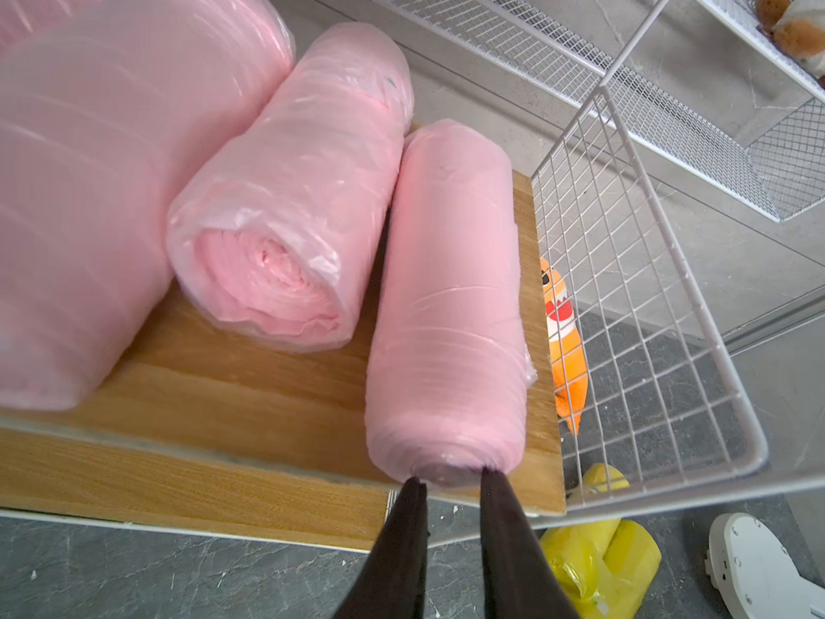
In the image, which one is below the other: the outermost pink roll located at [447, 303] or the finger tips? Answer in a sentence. In the image, the finger tips are below the outermost pink roll located at [447, 303].
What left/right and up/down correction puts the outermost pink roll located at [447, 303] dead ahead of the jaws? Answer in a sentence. Aiming the tool tip at the outermost pink roll located at [447, 303] without moving forward requires 0.2 centimetres left and 4.3 centimetres up.
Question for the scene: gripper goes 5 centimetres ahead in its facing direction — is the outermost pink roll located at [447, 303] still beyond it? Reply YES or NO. NO
